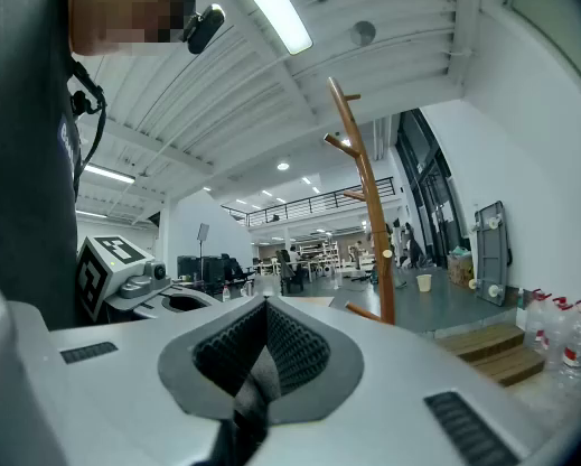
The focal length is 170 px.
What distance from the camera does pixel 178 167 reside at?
2.53 meters

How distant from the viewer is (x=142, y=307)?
0.404 feet

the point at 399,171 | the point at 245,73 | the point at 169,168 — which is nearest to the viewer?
the point at 245,73

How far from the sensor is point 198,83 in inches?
46.30

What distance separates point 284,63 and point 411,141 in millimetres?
4863

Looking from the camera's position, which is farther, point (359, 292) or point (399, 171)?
point (399, 171)

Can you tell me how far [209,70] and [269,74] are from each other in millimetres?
592

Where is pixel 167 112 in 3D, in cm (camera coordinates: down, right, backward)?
(-141.8, -143.3, -139.7)

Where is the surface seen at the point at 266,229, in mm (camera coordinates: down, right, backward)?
(-144, -885, -6331)

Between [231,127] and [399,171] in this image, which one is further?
[399,171]

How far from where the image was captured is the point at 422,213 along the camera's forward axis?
15.219 feet

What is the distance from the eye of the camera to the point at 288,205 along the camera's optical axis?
6.24 metres

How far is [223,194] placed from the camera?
222.61 inches

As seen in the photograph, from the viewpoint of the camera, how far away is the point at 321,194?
5922 millimetres

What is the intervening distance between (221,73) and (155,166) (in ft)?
7.11

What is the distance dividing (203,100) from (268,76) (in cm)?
77.3

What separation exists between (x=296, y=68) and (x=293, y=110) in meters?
0.56

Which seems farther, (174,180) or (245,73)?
(174,180)

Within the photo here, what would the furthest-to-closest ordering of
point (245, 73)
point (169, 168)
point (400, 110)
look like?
point (169, 168) > point (400, 110) > point (245, 73)

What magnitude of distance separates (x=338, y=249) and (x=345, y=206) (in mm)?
1590

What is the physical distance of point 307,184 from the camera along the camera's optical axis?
5.95 meters

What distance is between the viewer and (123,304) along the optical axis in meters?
0.11

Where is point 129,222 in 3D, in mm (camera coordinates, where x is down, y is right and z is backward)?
(-248, -5151, -4037)
